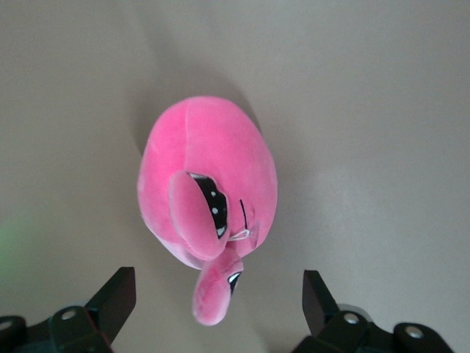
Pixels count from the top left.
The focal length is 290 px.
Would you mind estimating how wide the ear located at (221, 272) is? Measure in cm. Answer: about 2.7 cm
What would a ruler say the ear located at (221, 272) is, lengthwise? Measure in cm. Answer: about 6.0 cm
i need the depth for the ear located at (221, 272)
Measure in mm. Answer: about 208 mm
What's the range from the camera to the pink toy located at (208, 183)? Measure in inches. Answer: about 7.5 in
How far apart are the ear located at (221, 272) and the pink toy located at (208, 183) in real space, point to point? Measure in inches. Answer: about 2.7 in
